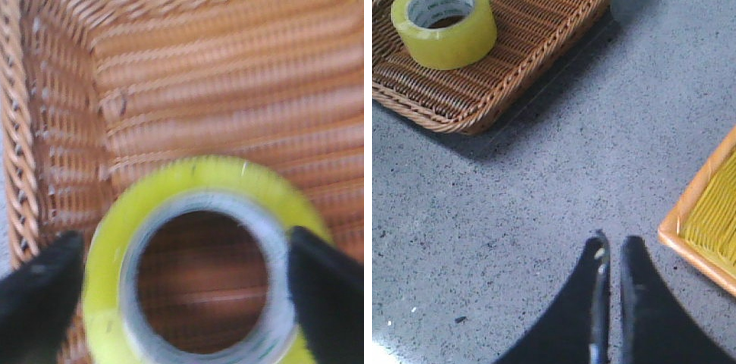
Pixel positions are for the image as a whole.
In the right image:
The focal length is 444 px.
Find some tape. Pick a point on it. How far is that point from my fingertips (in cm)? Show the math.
Where the fingertips would meet: at (611, 268), depth ≈ 11.7 cm
Tape: at (452, 30), depth ≈ 49.5 cm
Ahead = object depth − fingertip depth = 49.5 − 11.7 = 37.8 cm
Right of the fingertips ≈ -17.4 cm
Down from the fingertips ≈ -16.2 cm
Distance = √(ahead² + right² + down²) = √(37.8² + (-17.4)² + (-16.2)²) = 44.7 cm
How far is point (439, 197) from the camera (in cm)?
44.1
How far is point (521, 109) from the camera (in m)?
0.506
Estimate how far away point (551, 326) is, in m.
0.077
